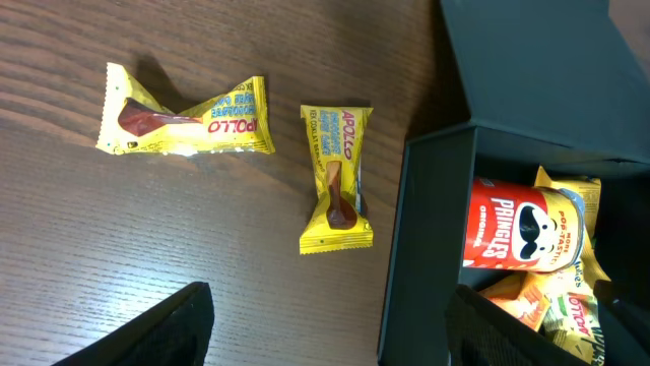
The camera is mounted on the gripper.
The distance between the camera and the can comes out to 21.2 centimetres.
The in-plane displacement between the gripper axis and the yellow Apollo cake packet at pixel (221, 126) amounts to 6.6 centimetres to the left and 1.3 centimetres up.
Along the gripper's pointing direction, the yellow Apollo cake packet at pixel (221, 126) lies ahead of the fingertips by 13.1 centimetres.
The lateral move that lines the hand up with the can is 12.8 centimetres to the right.
